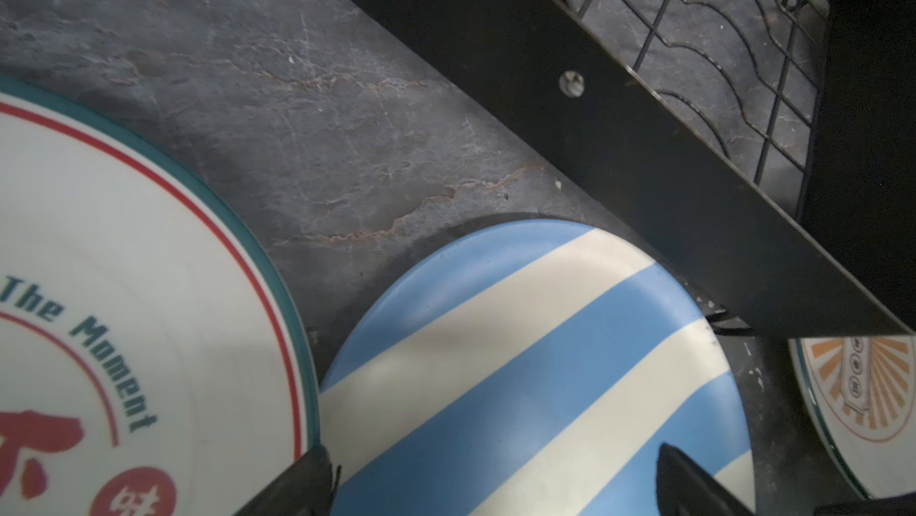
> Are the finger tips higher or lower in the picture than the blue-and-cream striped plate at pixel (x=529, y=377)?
The finger tips are lower in the picture.
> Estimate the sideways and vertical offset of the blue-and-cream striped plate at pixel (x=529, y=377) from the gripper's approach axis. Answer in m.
It's 0.016 m right and 0.021 m down.
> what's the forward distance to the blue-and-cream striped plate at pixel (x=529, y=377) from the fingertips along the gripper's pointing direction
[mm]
51 mm from the fingertips.
